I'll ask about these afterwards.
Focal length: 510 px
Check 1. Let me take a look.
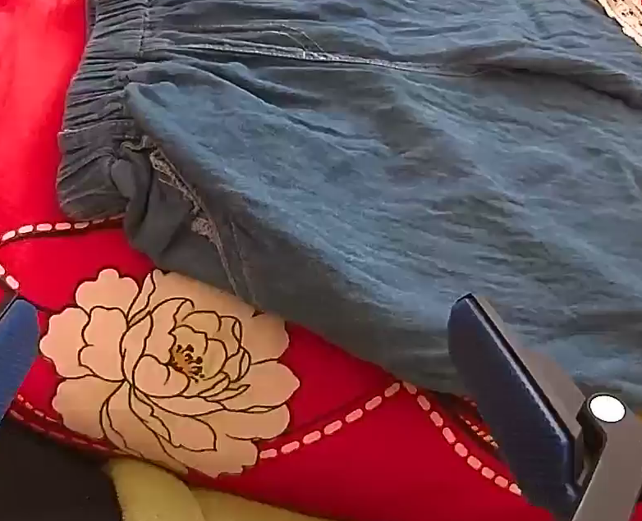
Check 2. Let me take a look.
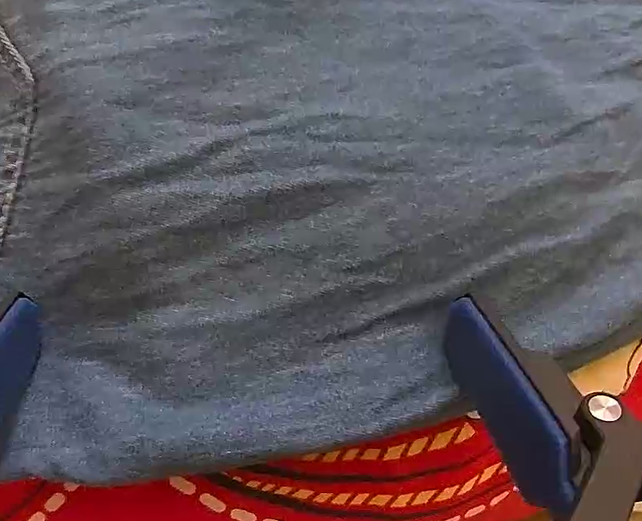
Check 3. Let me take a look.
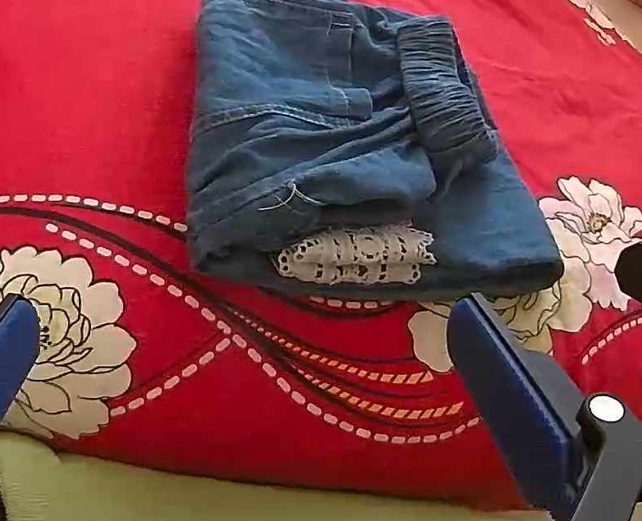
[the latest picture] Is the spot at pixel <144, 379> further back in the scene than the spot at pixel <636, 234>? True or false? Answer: False
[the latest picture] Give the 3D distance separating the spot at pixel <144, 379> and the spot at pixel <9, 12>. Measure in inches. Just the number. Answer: 10.5
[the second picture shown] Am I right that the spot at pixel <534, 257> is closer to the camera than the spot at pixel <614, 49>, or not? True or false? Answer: True
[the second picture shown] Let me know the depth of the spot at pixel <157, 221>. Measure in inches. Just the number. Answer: 4.4
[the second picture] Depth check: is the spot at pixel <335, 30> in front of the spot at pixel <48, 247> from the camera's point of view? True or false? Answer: False
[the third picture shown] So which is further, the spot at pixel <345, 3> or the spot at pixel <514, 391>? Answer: spot at pixel <345, 3>
